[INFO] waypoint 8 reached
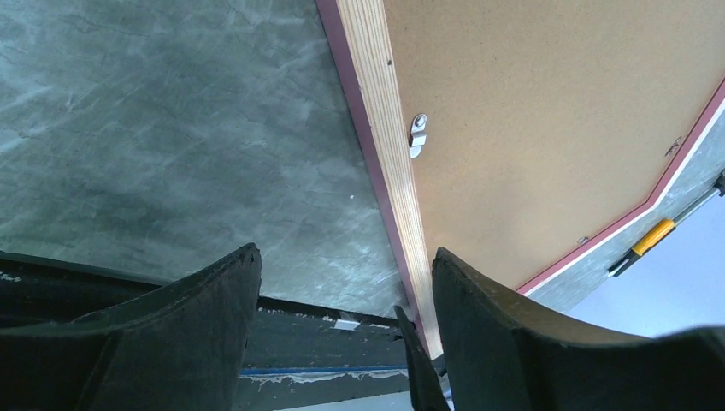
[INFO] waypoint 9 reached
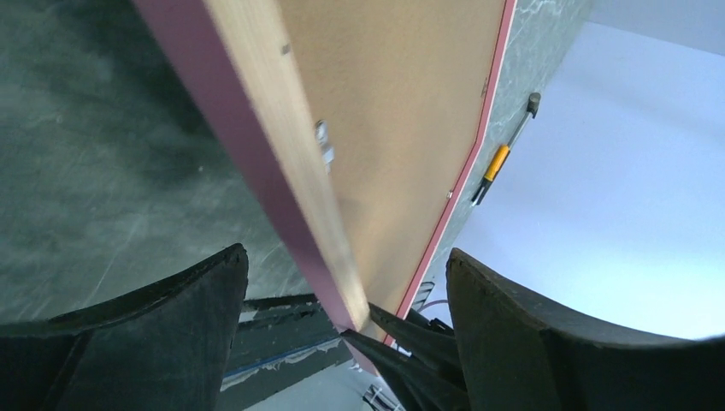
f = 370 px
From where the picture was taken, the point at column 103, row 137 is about 13.4 cm away.
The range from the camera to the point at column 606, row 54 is 82.0 cm.
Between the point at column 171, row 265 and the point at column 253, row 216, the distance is 5.4 cm.
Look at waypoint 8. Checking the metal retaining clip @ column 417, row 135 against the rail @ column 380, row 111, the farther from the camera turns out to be the metal retaining clip.
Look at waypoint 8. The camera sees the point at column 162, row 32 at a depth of 10.9 cm.
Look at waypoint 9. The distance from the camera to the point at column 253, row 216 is 22.5 cm.
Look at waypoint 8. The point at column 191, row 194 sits 15.0 cm from the camera.
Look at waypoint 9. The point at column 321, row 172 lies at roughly 12.8 cm from the camera.
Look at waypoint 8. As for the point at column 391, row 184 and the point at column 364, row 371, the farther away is the point at column 364, row 371.
